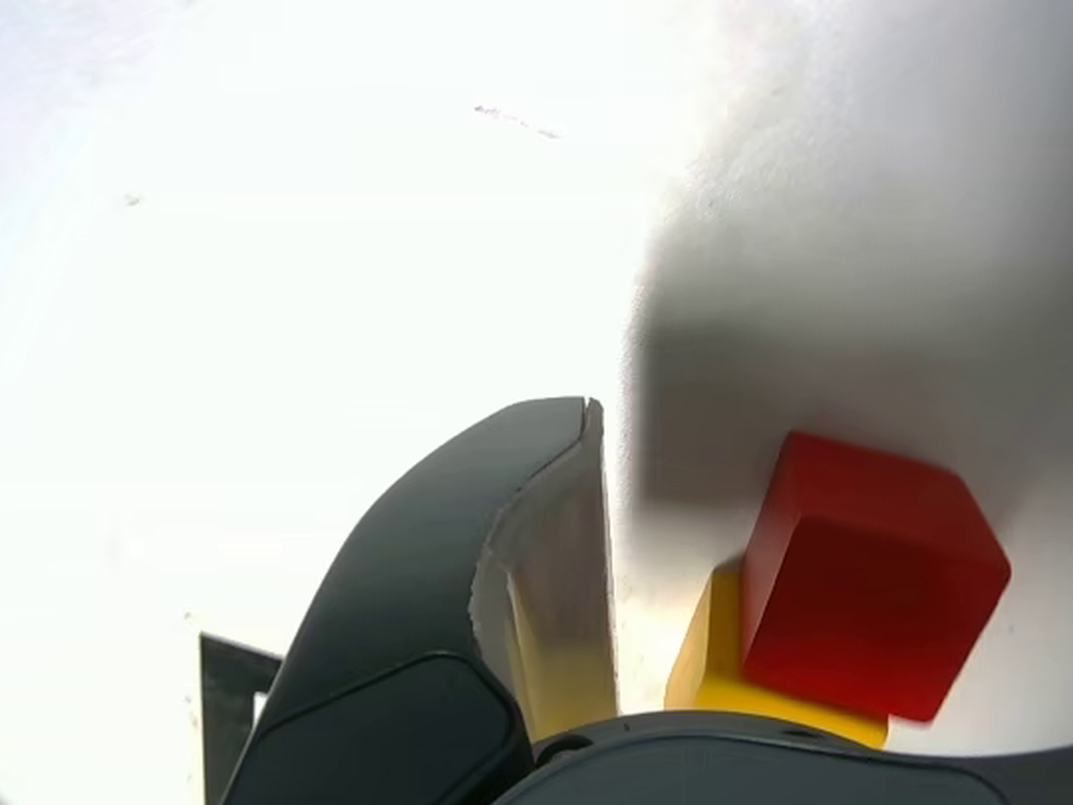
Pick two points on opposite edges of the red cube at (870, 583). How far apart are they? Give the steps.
Real size ≈ 5.7 cm
Endpoints: (829, 708), (911, 459)
Size in the image = sqrt((911 - 829)^2 + (708 - 459)^2) = 262 px
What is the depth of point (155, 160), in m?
0.173
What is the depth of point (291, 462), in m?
0.203
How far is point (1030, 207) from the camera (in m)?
0.148
